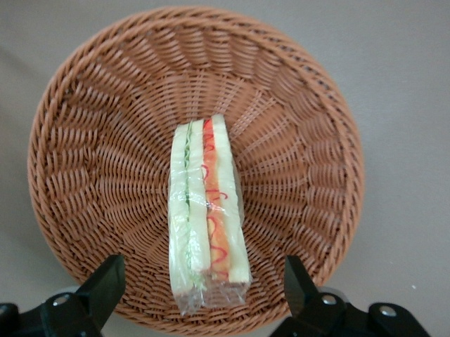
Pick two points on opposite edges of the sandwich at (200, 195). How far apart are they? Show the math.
Real size ~ 15.2 cm
Endpoints: (192, 121), (214, 307)
Size in the image = sqrt((214 - 192)**2 + (307 - 121)**2) = 187 px
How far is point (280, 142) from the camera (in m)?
0.262
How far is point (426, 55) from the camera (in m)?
0.244
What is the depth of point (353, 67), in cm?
25.1
